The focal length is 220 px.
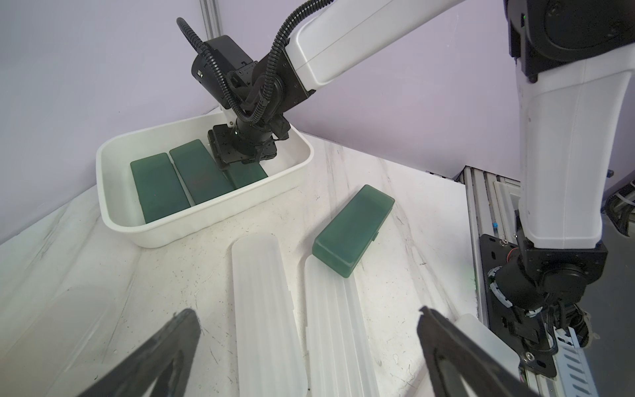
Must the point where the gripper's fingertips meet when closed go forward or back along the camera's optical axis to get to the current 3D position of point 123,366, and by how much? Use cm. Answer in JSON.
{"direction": "back", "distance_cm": 3.1}

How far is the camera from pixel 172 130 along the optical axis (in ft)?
1.563

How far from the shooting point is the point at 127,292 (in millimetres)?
313

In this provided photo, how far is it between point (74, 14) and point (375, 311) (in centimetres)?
65.5

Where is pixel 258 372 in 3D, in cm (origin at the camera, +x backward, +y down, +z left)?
(-26.2, 19.5, 6.3)

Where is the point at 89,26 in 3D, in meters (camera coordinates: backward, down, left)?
(-0.387, -0.275, 0.389)

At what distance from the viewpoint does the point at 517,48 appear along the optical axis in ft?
0.653

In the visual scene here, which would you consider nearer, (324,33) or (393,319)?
(324,33)

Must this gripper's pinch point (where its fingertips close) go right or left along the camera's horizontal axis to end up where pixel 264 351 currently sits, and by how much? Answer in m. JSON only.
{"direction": "left", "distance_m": 0.060}

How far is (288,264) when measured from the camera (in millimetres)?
362

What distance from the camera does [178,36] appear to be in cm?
53.8

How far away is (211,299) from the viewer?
0.317m

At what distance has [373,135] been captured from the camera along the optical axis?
2.038 feet

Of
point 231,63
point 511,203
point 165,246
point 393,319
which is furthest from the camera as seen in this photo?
point 511,203

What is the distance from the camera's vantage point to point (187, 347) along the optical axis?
0.087 metres

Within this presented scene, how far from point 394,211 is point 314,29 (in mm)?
343

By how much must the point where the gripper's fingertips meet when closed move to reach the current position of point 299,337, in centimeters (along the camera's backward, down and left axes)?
(-20.0, 12.5, 1.7)

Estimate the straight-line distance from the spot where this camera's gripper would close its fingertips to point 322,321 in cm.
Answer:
22.8

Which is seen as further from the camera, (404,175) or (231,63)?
(404,175)

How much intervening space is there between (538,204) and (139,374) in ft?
1.093

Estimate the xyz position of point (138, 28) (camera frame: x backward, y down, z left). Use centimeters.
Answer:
(-45.5, -32.1, 35.6)

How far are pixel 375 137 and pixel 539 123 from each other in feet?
1.444

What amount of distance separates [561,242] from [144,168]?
25.05 inches

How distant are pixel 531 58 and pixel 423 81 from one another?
37.1 cm

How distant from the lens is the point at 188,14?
0.542 m

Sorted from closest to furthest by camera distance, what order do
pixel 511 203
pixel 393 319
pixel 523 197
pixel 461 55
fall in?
pixel 523 197 → pixel 393 319 → pixel 461 55 → pixel 511 203

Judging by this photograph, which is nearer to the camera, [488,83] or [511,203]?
[488,83]
